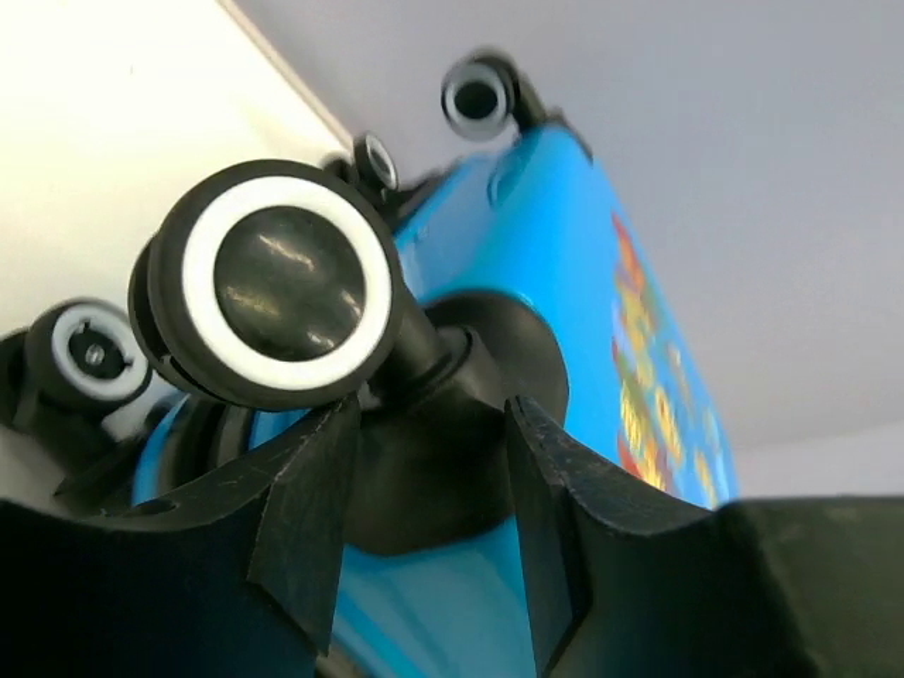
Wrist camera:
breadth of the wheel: 2.0 inches
